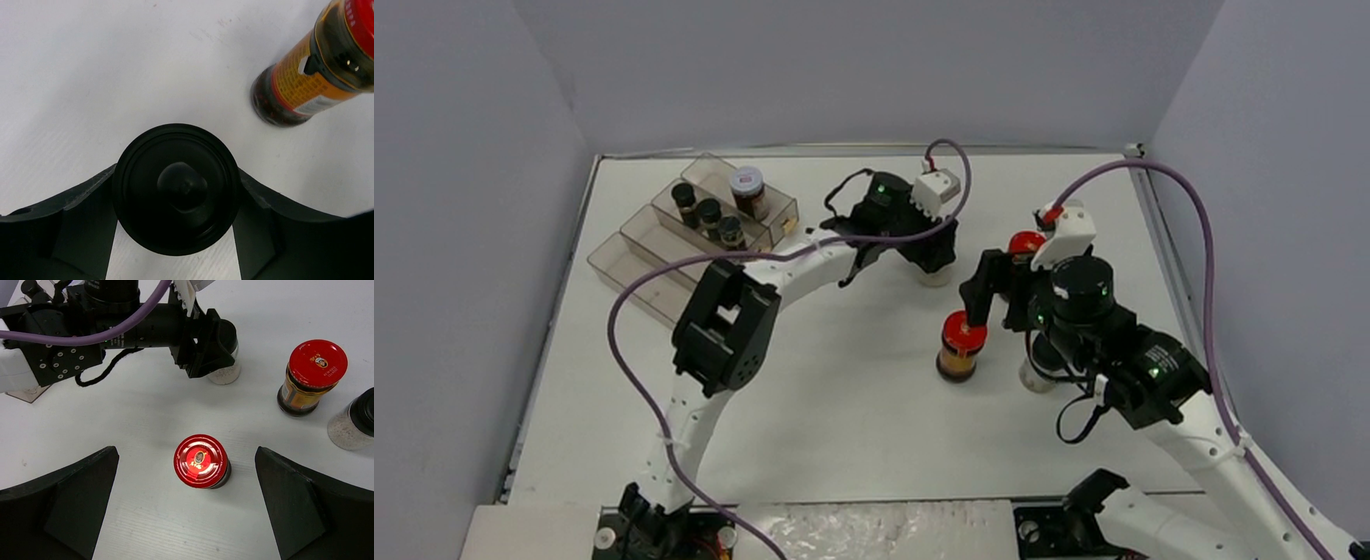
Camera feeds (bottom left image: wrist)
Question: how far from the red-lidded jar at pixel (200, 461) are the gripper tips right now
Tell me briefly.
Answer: Roughly 5.2 in.

